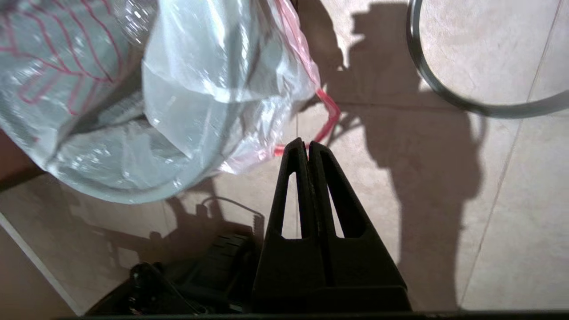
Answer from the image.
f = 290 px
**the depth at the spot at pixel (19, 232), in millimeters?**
868 mm

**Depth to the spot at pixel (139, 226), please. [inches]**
27.2 in

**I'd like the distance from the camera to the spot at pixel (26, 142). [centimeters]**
25.2 cm

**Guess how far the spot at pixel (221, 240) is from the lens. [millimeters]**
532 mm

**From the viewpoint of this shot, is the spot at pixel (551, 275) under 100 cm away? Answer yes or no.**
yes

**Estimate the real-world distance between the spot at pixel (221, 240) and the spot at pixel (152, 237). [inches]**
10.3 in

